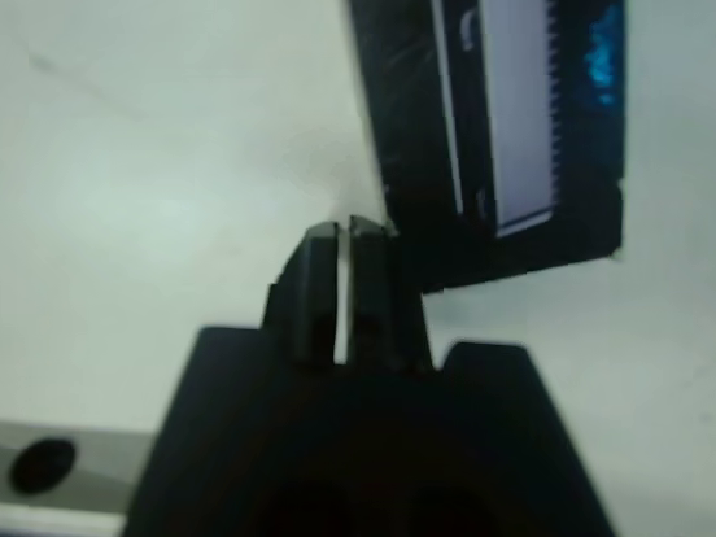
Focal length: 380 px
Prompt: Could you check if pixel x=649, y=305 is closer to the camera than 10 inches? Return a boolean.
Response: True

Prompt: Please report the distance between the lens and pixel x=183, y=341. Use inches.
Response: 5.0 inches

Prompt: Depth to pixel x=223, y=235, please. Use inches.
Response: 4.5 inches

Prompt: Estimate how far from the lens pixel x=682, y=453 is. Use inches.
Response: 6.3 inches

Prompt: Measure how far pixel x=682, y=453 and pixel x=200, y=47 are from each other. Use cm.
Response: 22.5 centimetres

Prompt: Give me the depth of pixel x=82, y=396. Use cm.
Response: 13.3 centimetres

